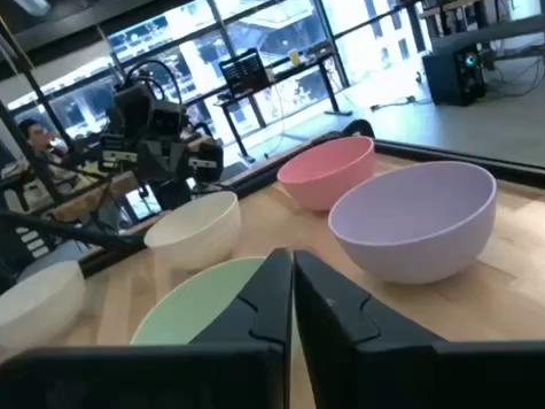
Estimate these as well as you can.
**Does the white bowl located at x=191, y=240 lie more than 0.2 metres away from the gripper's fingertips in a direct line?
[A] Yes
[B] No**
A

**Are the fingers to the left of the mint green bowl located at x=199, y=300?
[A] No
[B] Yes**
A

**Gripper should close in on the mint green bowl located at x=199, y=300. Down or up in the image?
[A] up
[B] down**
B

